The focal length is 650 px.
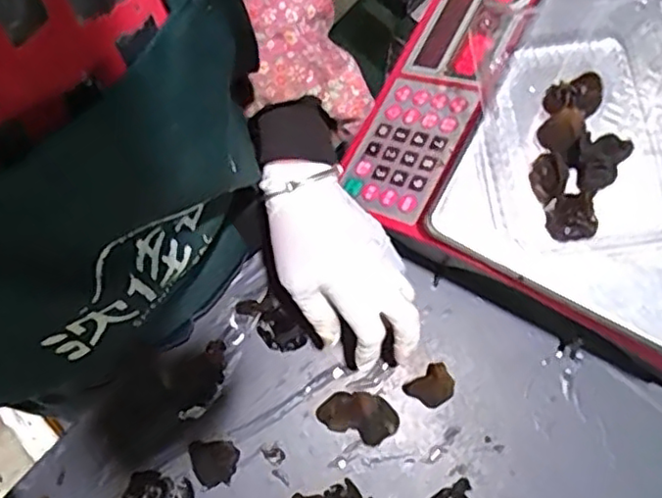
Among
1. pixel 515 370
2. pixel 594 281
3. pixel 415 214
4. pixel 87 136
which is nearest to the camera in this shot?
pixel 87 136

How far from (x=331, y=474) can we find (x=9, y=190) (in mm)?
344

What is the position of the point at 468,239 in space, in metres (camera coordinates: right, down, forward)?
(0.096, -0.006, 0.452)

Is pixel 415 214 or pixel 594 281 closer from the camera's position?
pixel 594 281

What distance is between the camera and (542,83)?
0.467m

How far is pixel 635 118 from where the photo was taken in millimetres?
464

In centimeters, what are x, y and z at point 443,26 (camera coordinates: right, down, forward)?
(9.6, -19.0, 55.4)

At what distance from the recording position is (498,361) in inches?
21.09

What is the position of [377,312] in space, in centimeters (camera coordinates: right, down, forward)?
(3.2, 4.3, 44.6)

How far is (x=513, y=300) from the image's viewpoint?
53.6 centimetres

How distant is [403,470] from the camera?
1.682ft

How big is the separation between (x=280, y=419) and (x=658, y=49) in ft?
1.296

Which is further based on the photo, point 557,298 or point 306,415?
point 306,415

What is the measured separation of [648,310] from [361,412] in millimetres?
220

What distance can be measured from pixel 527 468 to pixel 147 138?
404mm

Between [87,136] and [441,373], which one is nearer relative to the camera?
[87,136]

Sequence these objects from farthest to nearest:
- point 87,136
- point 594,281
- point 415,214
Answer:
point 415,214, point 594,281, point 87,136

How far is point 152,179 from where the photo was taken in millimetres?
296

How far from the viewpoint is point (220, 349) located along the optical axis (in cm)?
52.4

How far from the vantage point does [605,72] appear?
47.3cm

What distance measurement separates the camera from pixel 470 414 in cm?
52.2

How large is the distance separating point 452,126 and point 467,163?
56 mm

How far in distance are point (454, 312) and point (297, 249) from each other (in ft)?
0.571
